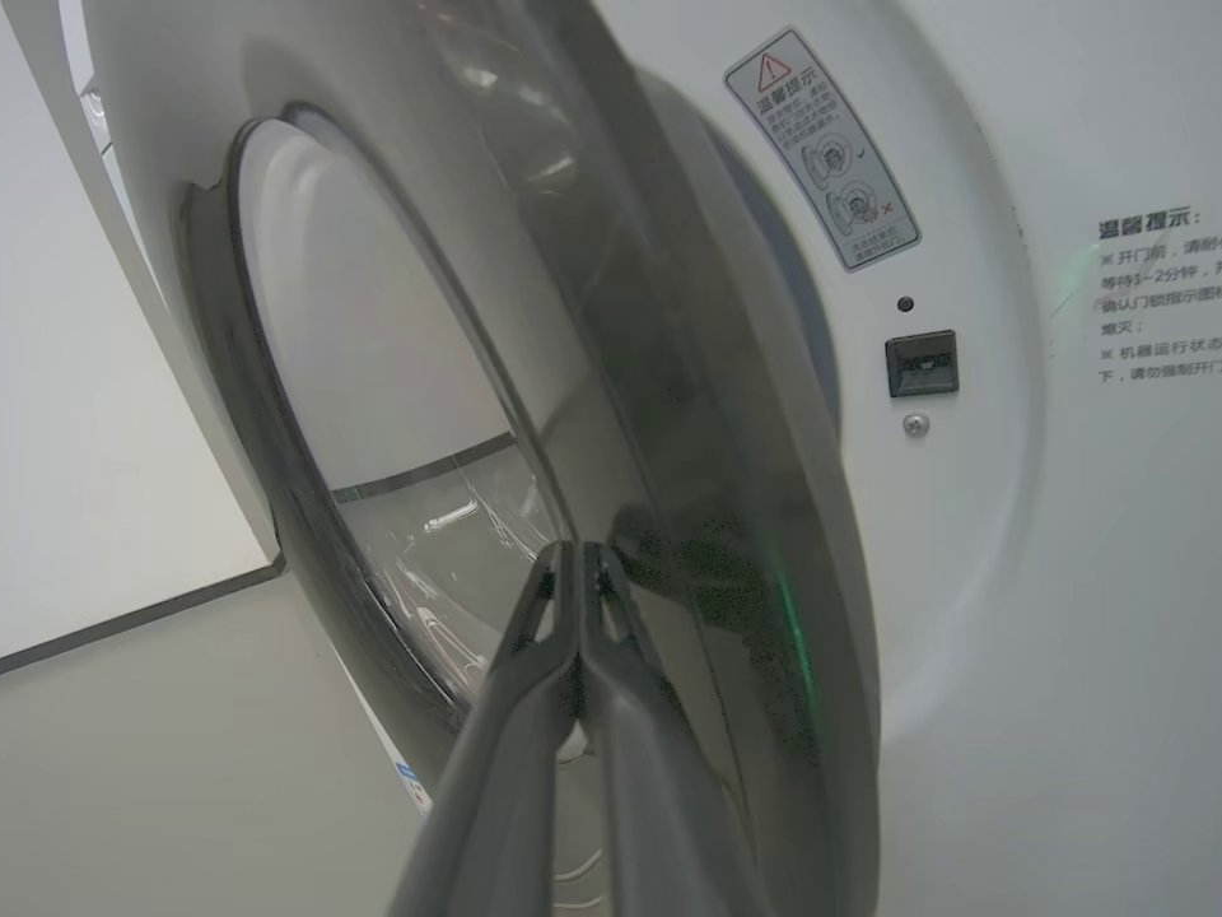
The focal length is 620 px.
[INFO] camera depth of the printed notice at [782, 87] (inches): 7
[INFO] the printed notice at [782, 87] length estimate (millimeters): 73
